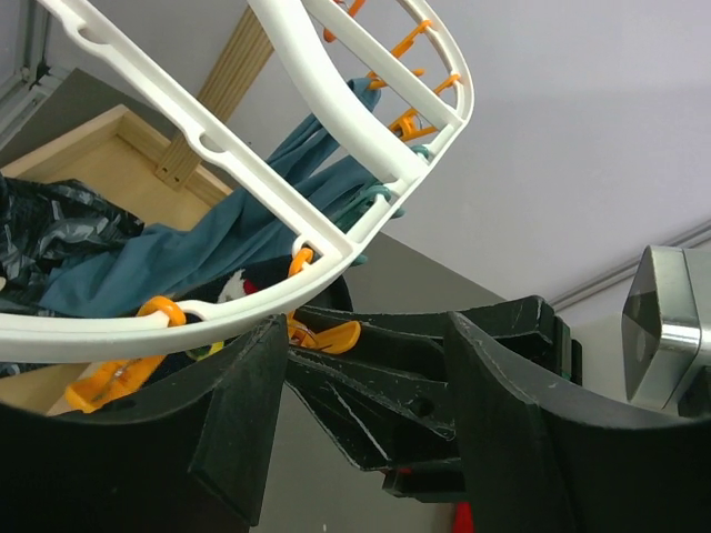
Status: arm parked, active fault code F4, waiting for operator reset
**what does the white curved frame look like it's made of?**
It looks like molded white plastic.

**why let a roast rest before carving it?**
Resting lets the juices settle back into the meat so less runs out when you cut it.

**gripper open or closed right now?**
Open, with a gap between the fingers

**How far is the spot at pixel (x=537, y=169) from where the picture was taken? Round it. Answer in a sentence.**
The range from the camera to the spot at pixel (x=537, y=169) is 32 inches.

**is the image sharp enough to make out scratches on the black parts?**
Yes, it's reasonably sharp and light scuffs show on the black parts.

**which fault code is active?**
F4

